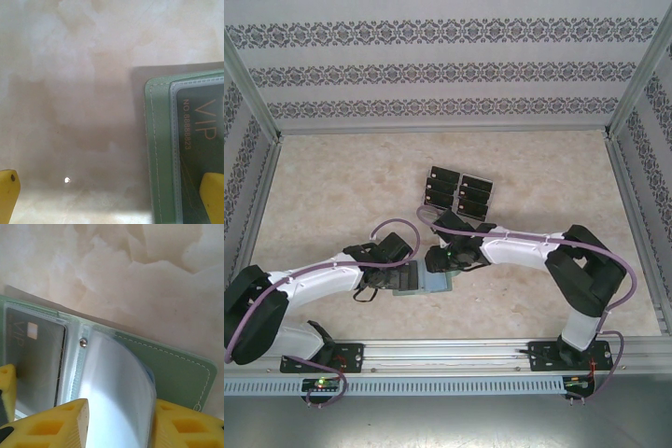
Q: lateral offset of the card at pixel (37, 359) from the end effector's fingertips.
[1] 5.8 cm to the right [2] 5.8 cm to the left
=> [2]
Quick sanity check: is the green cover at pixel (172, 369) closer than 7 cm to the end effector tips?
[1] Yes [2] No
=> [1]
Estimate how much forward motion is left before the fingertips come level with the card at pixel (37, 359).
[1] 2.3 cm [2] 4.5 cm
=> [2]
